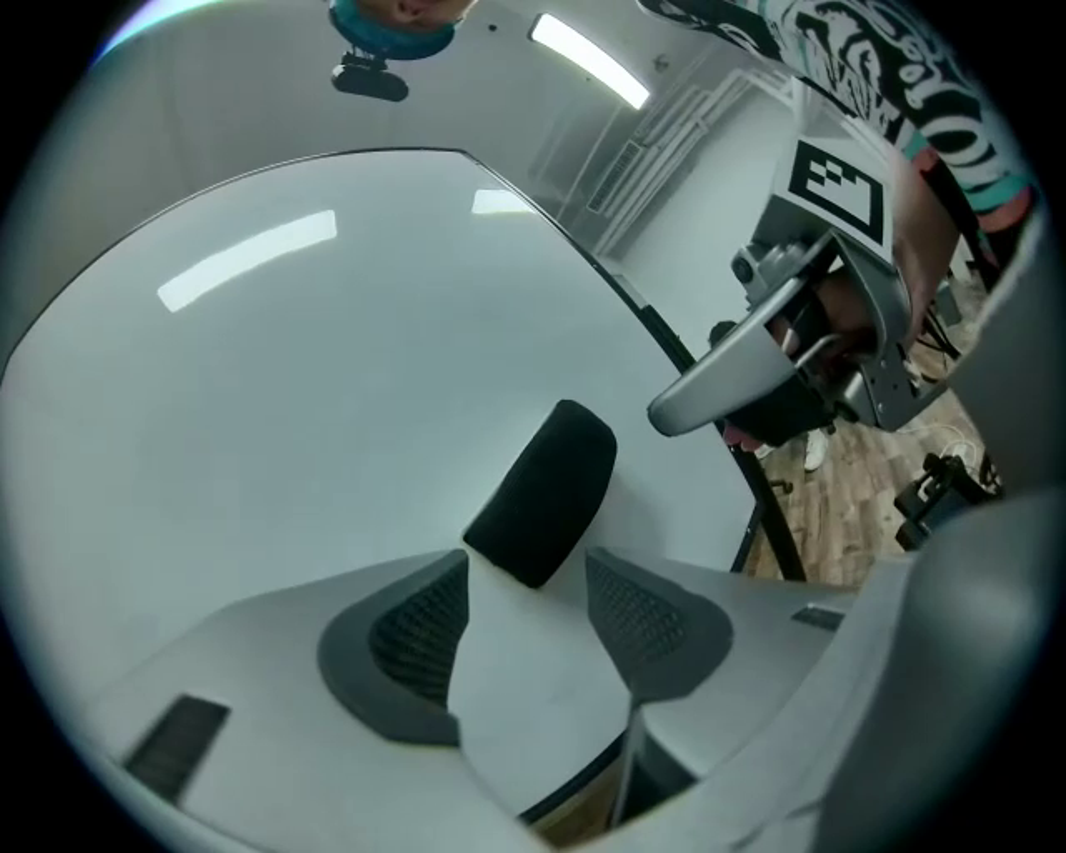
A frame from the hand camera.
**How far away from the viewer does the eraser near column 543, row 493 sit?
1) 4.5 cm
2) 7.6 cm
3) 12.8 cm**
3) 12.8 cm

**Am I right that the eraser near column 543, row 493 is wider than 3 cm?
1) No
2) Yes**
2) Yes

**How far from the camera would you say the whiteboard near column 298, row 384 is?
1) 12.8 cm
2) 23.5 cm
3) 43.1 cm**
1) 12.8 cm

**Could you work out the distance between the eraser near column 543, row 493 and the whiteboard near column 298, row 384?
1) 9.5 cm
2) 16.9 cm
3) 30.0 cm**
2) 16.9 cm

